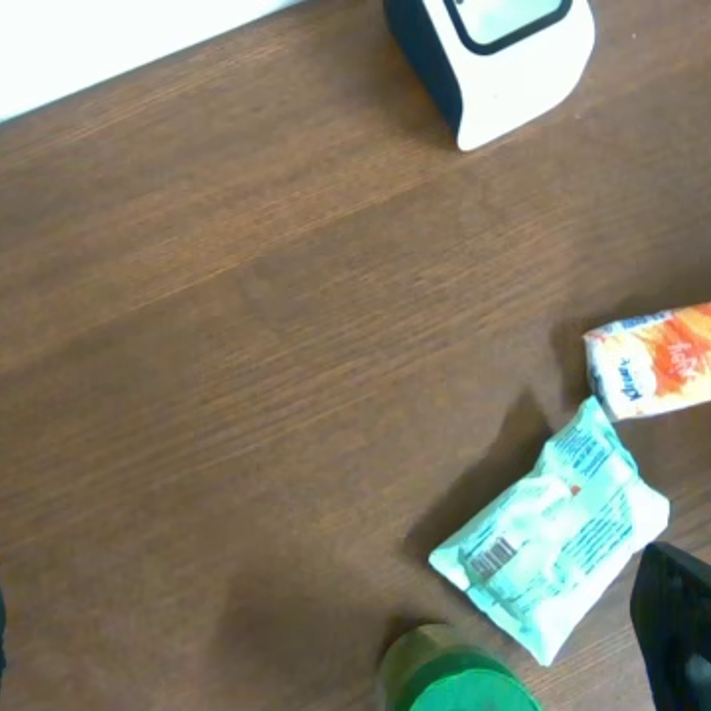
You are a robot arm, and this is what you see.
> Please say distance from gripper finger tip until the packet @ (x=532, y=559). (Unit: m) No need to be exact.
0.28
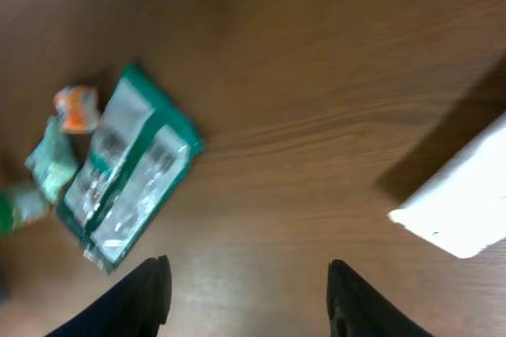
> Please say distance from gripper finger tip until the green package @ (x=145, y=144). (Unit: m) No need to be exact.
0.30
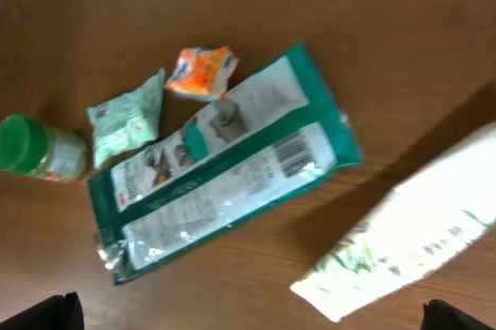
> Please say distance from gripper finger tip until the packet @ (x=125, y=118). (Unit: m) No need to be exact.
0.34
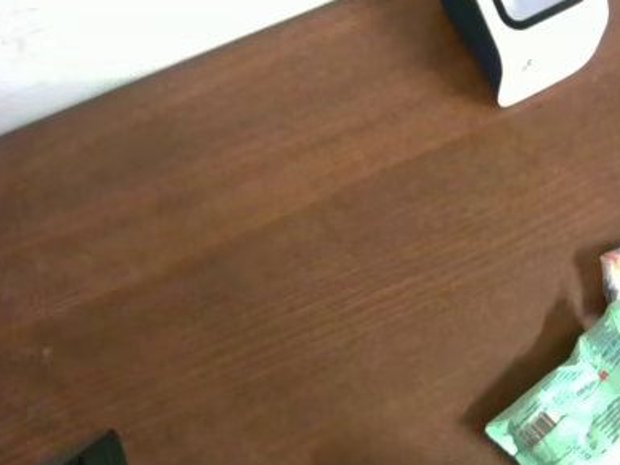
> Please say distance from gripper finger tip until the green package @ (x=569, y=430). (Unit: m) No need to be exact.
0.28
